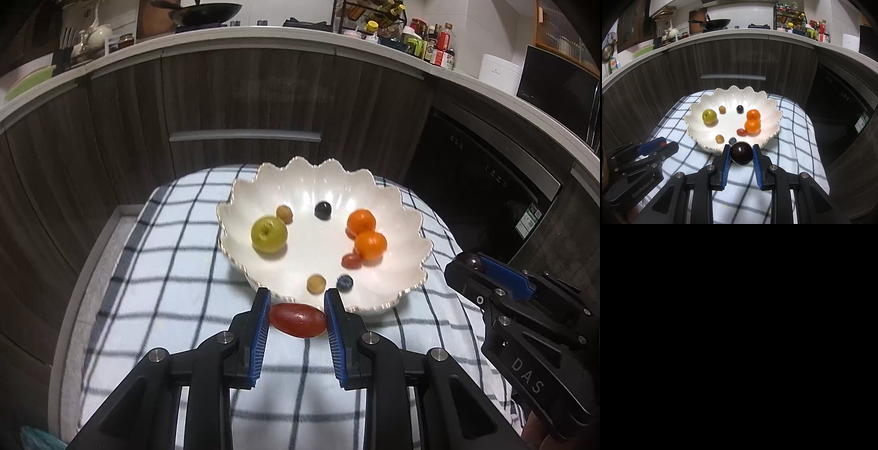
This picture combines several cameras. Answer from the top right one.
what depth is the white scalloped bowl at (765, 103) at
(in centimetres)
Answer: about 35.7 centimetres
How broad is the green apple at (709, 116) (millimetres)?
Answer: about 47 millimetres
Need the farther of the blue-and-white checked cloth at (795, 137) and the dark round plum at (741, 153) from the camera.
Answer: the blue-and-white checked cloth
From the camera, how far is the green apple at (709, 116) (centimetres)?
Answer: about 31.9 centimetres
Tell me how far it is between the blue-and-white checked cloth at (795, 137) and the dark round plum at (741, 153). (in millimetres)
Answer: about 253 millimetres
